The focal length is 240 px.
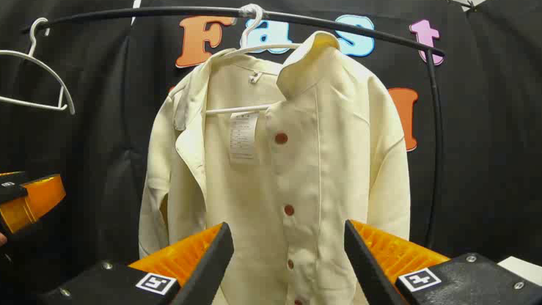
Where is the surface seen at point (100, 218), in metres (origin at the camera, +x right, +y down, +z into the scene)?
(-0.906, 0.441, 0.961)

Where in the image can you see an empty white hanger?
(15, 79)

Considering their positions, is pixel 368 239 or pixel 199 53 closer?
pixel 368 239

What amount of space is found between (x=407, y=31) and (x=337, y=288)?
1.28m

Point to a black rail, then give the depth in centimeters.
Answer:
(166,12), 29.7 centimeters

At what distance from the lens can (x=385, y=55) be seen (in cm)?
94.6

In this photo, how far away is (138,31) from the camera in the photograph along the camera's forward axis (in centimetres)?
100.3

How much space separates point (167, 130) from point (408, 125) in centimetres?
101.1

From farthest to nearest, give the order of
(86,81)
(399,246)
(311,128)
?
1. (86,81)
2. (311,128)
3. (399,246)

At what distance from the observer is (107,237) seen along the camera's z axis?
38.27 inches

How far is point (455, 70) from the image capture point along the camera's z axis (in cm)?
88.3

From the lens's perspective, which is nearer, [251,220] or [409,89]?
[251,220]

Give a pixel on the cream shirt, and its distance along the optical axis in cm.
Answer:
(290, 171), 30.6 cm

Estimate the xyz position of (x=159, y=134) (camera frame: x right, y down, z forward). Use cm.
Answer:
(-21.0, -3.2, 40.6)

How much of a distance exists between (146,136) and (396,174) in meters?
1.12

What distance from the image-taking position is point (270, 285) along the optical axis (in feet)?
1.17

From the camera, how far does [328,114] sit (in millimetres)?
272

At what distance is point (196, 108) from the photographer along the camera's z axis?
33.1 centimetres

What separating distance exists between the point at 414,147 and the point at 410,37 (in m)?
0.64

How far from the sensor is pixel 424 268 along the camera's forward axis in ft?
0.24
